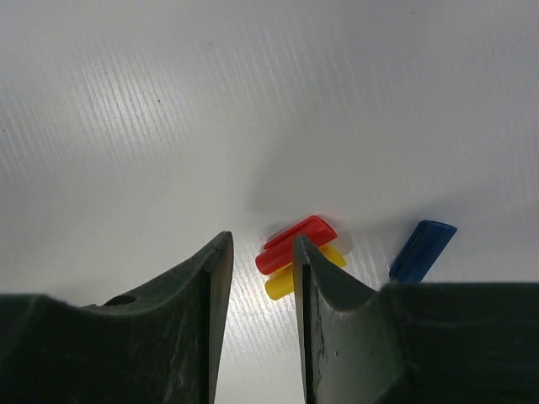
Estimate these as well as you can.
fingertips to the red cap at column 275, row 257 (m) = 0.019
